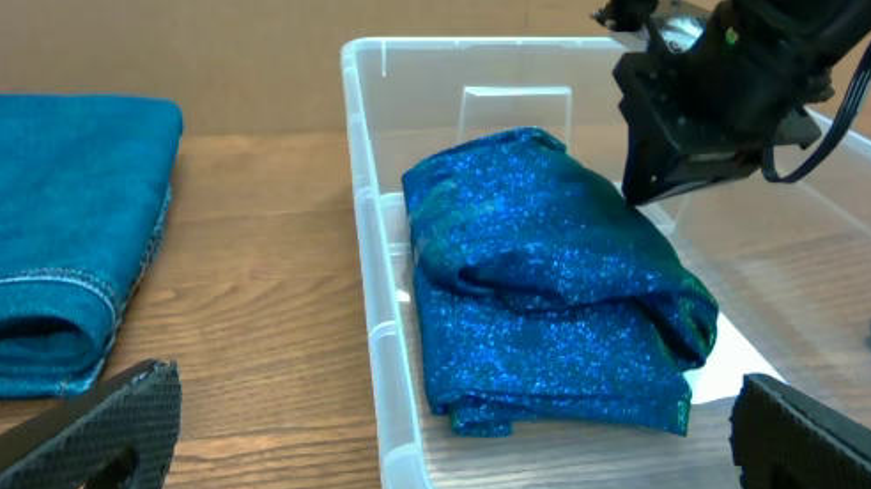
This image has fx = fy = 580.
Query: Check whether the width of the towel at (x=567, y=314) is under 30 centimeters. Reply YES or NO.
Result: YES
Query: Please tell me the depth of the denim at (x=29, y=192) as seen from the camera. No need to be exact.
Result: 37 centimeters
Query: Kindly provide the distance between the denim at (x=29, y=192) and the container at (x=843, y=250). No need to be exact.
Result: 50 centimeters
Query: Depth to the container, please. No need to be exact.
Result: 33 centimeters
